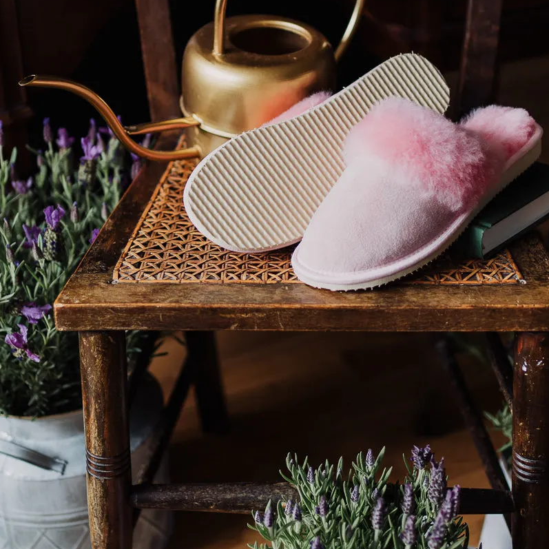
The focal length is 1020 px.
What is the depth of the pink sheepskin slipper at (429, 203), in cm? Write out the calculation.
Edge pixels: (312, 287), (497, 105)
True span across the line of sight: about 20.5 cm
Apparent span = sqrt((497 - 312)^2 + (287 - 105)^2) = 260 px
Depth = focal length * true span / apparent span = 1020 * 20.5 / 260 = 80.4 cm
